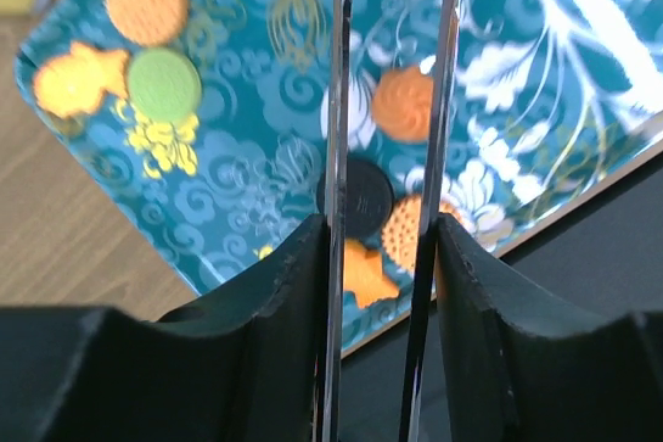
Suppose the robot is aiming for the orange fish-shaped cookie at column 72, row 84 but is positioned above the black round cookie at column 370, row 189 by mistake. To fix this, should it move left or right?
left
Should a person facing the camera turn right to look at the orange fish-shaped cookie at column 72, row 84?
yes
